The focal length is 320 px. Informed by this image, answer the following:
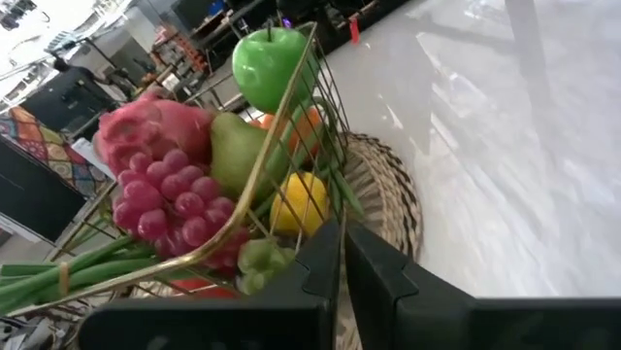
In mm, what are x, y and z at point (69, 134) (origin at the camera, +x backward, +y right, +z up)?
(-3390, -2660, 471)

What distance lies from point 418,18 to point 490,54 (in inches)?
8.73

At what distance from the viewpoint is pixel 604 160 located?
0.189 metres

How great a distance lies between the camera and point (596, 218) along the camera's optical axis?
0.558 ft

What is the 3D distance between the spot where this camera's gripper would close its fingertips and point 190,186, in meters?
0.134

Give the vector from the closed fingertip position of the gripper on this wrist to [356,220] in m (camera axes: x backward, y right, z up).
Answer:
(-0.159, 0.027, -0.017)

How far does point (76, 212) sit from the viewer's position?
14.891ft

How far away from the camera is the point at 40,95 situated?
3214 mm

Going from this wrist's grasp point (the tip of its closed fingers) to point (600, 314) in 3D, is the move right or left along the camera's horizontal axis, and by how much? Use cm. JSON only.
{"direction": "right", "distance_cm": 2.2}

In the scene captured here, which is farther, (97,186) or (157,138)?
(97,186)

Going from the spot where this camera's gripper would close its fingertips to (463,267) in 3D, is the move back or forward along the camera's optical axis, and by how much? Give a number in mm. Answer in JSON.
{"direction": "forward", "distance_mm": 83}

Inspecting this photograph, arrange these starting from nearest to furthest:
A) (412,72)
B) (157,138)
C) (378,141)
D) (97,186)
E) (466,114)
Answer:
(157,138)
(466,114)
(378,141)
(412,72)
(97,186)

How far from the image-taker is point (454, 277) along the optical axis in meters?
0.192

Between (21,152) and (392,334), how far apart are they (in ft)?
18.791

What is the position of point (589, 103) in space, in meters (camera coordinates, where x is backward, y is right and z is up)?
(-0.222, 0.198, 0.053)

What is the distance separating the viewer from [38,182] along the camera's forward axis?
13.996 ft

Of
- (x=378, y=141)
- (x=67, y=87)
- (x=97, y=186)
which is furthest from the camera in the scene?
(x=97, y=186)

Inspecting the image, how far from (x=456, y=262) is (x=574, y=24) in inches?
10.35

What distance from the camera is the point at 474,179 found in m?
0.233

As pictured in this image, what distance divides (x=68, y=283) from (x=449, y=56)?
419 mm

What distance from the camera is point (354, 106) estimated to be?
0.427m

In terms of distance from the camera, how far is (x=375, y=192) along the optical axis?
11.05 inches

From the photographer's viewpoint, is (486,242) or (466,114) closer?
(486,242)

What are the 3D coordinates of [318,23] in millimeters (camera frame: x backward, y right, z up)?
(-630, 11, 310)

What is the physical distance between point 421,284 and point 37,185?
5646 mm

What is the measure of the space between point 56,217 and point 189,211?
17.819ft

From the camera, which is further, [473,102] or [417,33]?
[417,33]
